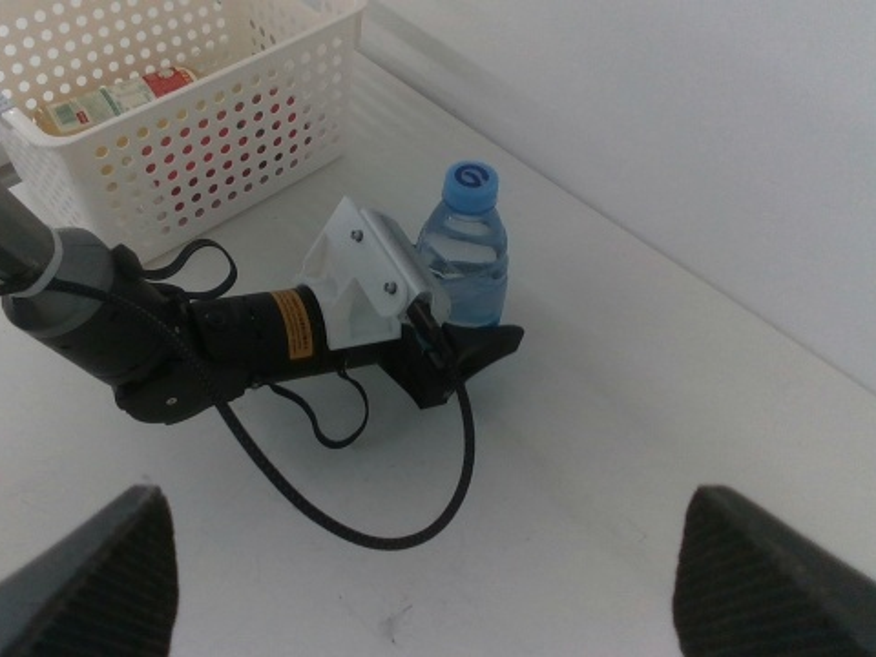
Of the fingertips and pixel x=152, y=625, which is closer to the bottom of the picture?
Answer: pixel x=152, y=625
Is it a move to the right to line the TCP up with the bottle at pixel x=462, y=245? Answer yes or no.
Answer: yes
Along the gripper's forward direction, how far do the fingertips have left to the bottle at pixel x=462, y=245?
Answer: 38.2 centimeters
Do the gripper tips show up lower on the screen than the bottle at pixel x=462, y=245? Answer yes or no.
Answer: yes
